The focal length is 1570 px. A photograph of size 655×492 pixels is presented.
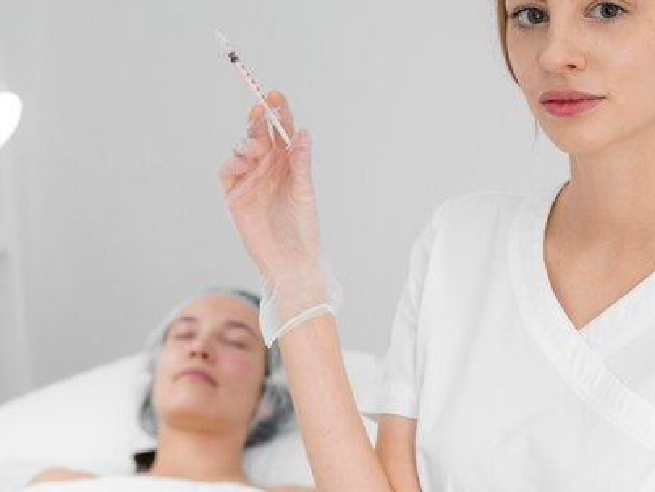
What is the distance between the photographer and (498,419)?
138 cm

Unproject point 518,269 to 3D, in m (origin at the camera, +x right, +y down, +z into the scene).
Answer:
(0.17, 0.02, 1.45)

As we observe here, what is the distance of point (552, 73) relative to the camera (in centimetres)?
128

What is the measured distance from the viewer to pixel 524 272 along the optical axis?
1.44 metres

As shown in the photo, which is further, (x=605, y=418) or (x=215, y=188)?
(x=215, y=188)

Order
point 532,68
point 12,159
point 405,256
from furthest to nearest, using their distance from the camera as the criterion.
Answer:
point 12,159, point 405,256, point 532,68

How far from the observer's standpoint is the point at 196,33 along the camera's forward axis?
2763 mm

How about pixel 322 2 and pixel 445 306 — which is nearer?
pixel 445 306

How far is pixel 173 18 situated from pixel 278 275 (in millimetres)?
1483

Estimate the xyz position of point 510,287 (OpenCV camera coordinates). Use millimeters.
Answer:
(166, 38, 1442)

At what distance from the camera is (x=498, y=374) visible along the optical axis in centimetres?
140

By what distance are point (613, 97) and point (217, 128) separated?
155cm

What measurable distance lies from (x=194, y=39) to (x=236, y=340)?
2.36 feet

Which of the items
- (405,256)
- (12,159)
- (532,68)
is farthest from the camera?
(12,159)

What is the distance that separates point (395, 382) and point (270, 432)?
843 mm

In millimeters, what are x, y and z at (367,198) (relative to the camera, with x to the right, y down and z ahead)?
(66, -78, 2576)

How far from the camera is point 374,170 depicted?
8.42ft

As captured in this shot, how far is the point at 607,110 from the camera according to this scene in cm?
127

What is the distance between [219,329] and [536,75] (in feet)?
3.39

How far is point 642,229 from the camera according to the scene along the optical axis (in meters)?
1.37

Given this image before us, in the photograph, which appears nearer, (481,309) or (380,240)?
(481,309)

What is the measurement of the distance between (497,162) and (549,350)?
1065 mm

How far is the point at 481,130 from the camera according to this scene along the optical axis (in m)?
2.43
